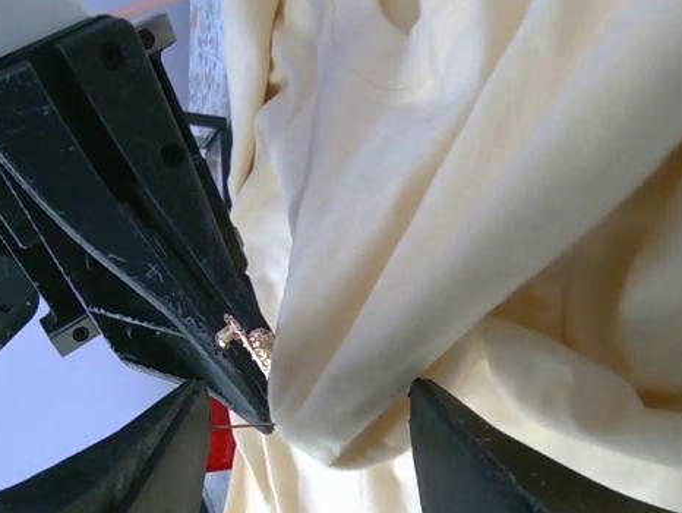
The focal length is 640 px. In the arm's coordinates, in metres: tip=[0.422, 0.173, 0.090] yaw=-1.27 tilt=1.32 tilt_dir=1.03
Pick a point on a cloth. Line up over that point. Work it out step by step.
Cloth: at (578, 157)
Where the gripper would land: (326, 387)
Gap right in the image ~ 0.039 m
Gap up in the image ~ 0.050 m
Image right, in the arm's axes = (cos(yaw), sin(yaw)) = (cos(-1.27), sin(-1.27)) = (0.296, -0.955)
Image up, in the arm's axes = (-sin(yaw), cos(yaw)) = (0.955, 0.296)
Move = gap right * image right + gap up * image up = 0.039 * (0.296, -0.955) + 0.050 * (0.955, 0.296) = (0.059, -0.022) m
Goal = tip + move = (0.422, 0.173) + (0.059, -0.022) = (0.481, 0.151) m
Distance to move = sqrt(0.059**2 + (-0.022)**2) = 0.063 m
Lined up to begin with (within 0.02 m)? 0.063 >= 0.02, so no
